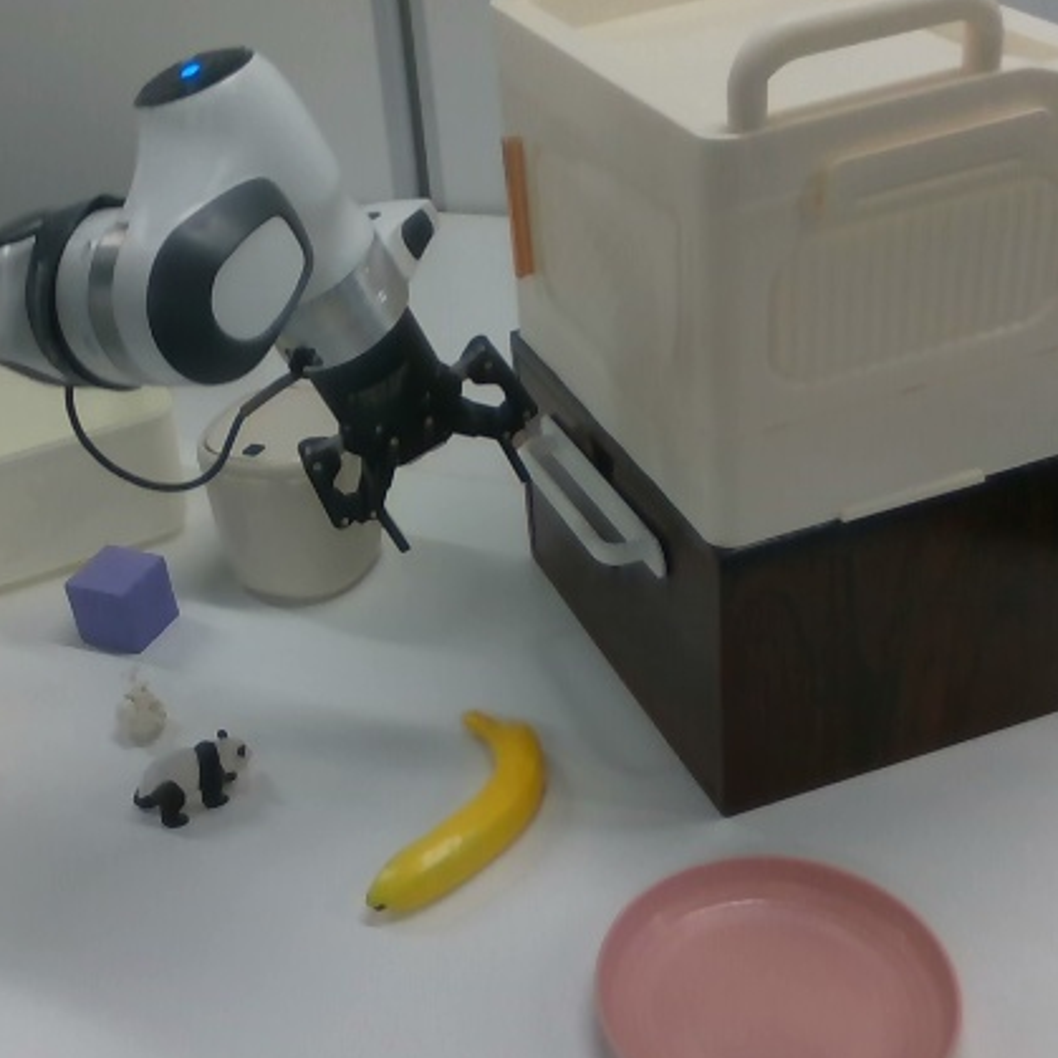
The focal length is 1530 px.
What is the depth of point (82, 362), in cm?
82.2
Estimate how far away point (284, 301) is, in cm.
80.0
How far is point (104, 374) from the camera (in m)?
0.83
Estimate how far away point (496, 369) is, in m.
0.95
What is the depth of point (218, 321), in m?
0.77
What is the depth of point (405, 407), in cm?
91.9
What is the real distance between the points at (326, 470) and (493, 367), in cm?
12.2
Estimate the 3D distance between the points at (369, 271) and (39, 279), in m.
0.18
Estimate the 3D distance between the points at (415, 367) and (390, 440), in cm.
5.8
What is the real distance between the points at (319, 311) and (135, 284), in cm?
13.0
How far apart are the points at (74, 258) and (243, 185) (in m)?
0.10
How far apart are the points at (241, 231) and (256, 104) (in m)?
0.07
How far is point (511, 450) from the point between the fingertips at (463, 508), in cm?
5.6
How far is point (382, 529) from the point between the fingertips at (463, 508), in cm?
5.8
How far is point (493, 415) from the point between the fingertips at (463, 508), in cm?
6.9
